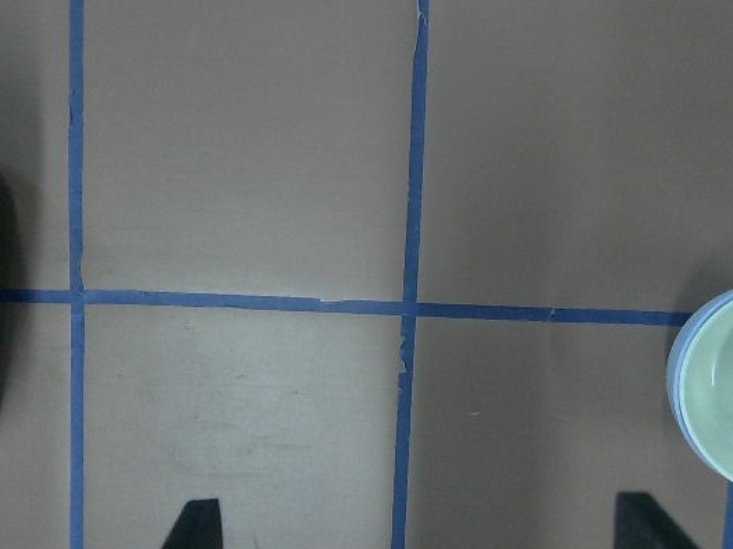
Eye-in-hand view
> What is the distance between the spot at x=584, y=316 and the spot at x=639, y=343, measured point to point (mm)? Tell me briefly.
Measured point to point, the spot at x=584, y=316 and the spot at x=639, y=343 are 44 mm apart.
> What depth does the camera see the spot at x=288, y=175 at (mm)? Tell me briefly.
Looking through the camera, the spot at x=288, y=175 is about 458 mm away.
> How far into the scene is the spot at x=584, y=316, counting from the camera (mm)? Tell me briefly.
The camera sees the spot at x=584, y=316 at a depth of 459 mm.
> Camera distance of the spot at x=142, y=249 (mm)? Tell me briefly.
The spot at x=142, y=249 sits 465 mm from the camera.
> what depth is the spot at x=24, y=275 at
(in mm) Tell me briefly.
The spot at x=24, y=275 has a depth from the camera of 469 mm.
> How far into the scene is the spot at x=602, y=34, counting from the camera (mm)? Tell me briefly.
The camera sees the spot at x=602, y=34 at a depth of 443 mm.
